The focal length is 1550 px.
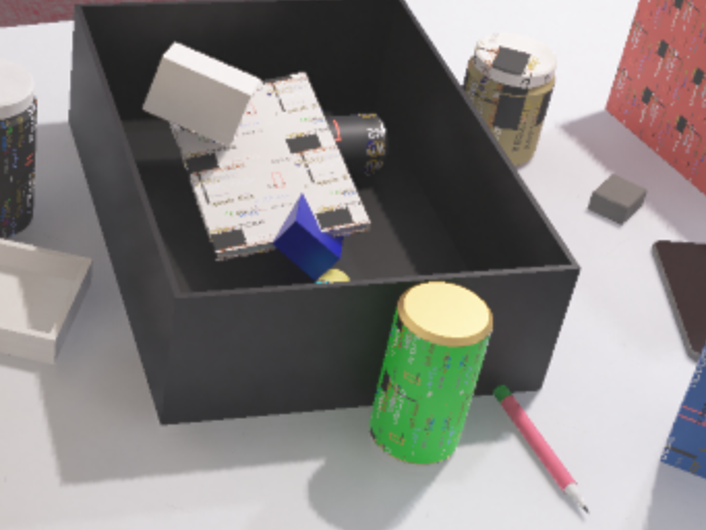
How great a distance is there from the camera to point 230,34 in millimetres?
1391

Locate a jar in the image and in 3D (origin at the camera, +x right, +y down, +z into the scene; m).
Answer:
(512, 90), at (0.139, -0.153, 1.394)

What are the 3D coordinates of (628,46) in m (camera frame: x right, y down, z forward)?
(0.257, -0.205, 1.512)

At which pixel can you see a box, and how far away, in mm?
(201, 94), 1253 mm

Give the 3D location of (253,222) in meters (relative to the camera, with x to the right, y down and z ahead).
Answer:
(-0.080, -0.034, 1.245)

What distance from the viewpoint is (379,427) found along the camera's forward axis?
1.117 metres

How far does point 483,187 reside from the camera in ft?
4.182

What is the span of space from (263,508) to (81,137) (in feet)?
1.408

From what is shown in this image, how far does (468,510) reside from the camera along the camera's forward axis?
109.6 cm

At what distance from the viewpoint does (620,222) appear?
1403 mm

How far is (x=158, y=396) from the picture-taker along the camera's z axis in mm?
1110

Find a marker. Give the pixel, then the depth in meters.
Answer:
(539, 446), 1.146 meters

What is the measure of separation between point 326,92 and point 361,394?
40.6 centimetres

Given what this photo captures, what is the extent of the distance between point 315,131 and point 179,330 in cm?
31.6

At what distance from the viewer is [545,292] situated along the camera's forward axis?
45.01 inches

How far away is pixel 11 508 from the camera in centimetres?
102.3
